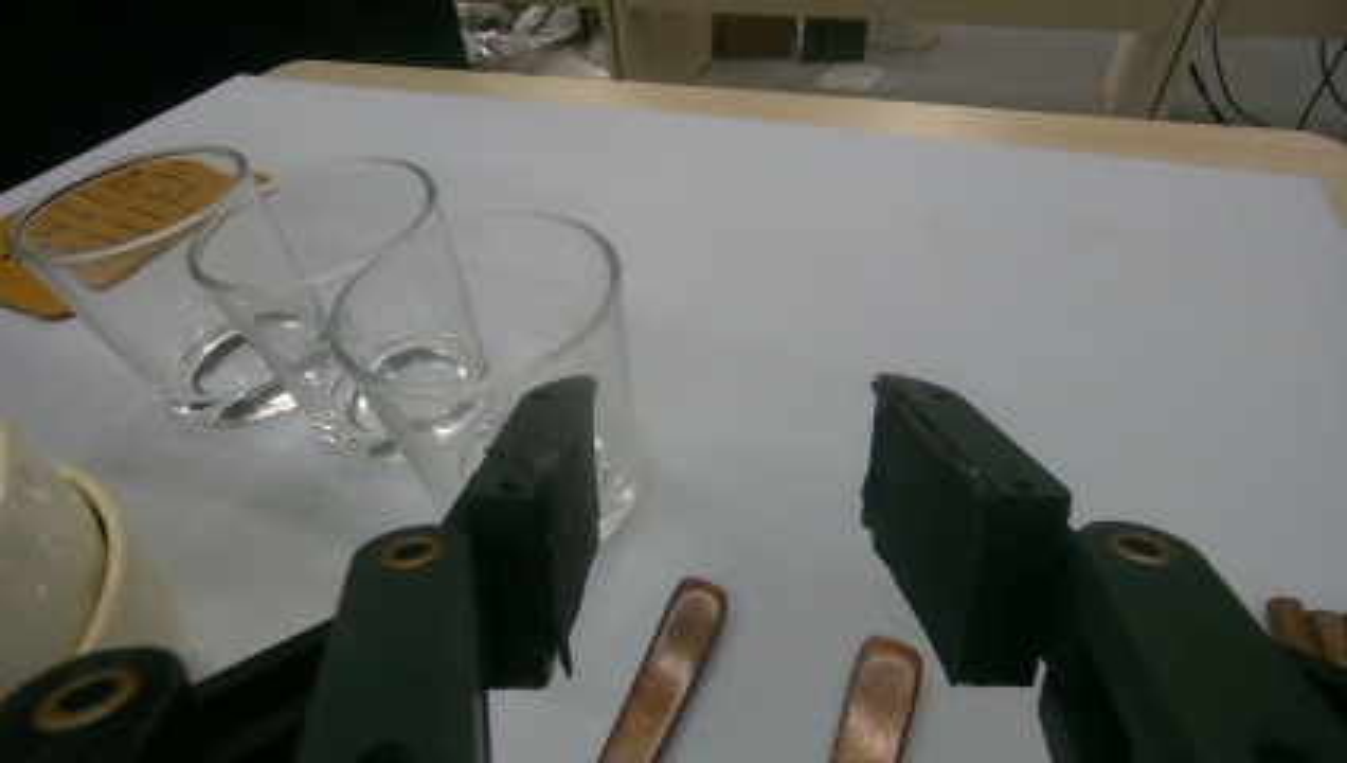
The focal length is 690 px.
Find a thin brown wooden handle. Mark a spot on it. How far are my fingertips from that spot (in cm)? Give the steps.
Where the fingertips would meet: at (728, 423), depth ≈ 11.2 cm
Thin brown wooden handle: at (694, 611), depth ≈ 19.2 cm
Forward = object depth - fingertip depth = 19.2 - 11.2 = 8.0 cm
Right of the fingertips ≈ -0.3 cm
Down from the fingertips ≈ 5.7 cm
Straight-line distance = √(forward² + right² + down²) = √(8.0² + (-0.3)² + 5.7²) = 9.8 cm
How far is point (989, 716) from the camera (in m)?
0.171
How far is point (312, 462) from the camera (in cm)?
25.2
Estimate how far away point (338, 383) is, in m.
0.216
